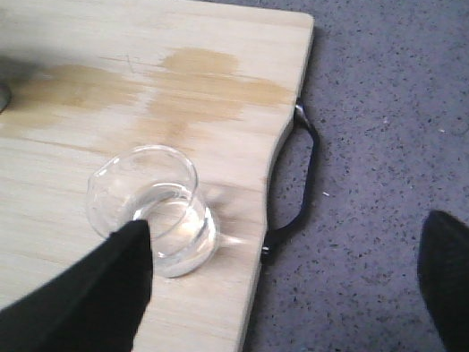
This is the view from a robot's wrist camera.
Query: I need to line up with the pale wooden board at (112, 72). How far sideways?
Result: 124 mm to the left
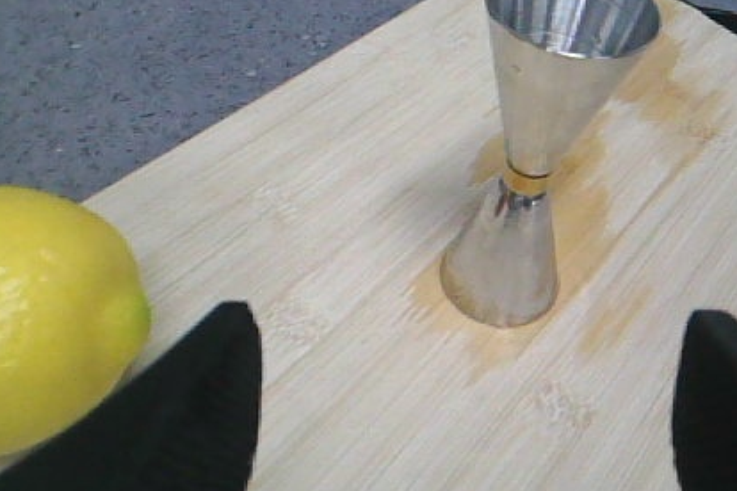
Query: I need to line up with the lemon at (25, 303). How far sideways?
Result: 102 mm to the left
